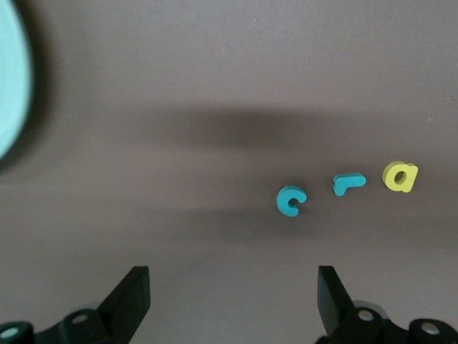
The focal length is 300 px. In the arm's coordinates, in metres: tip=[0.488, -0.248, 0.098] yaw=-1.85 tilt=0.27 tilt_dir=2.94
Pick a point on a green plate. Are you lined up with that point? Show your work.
Green plate: pixel (14, 49)
Where the gripper would land: (237, 193)
Gap right in the image ≈ -0.143 m
Gap up in the image ≈ 0.117 m
Image right, in the arm's axes = (cos(yaw), sin(yaw)) = (cos(-1.85), sin(-1.85)) = (-0.276, -0.961)
Image up, in the arm's axes = (-sin(yaw), cos(yaw)) = (0.961, -0.276)
Move = gap right × image right + gap up × image up = -0.143 × (-0.276, -0.961) + 0.117 × (0.961, -0.276) = (0.152, 0.105) m
New position = tip + move = (0.488, -0.248) + (0.152, 0.105) = (0.640, -0.143) m
Length of the move = √(0.152² + 0.105²) = 0.185 m
Lined up (within 0.02 m)? 0.185 ≥ 0.02, so no
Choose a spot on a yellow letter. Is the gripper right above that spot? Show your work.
Yellow letter: pixel (404, 185)
Where the gripper would land: (237, 193)
Gap right in the image ≈ 0.140 m
Gap up in the image ≈ 0.004 m
Image right, in the arm's axes = (cos(yaw), sin(yaw)) = (cos(-1.85), sin(-1.85)) = (-0.276, -0.961)
Image up, in the arm's axes = (-sin(yaw), cos(yaw)) = (0.961, -0.276)
Move = gap right × image right + gap up × image up = 0.140 × (-0.276, -0.961) + 0.004 × (0.961, -0.276) = (-0.035, -0.136) m
New position = tip + move = (0.488, -0.248) + (-0.035, -0.136) = (0.453, -0.384) m
Length of the move = √((-0.035)² + (-0.136)²) = 0.140 m
Lined up (within 0.02 m)? 0.140 ≥ 0.02, so no
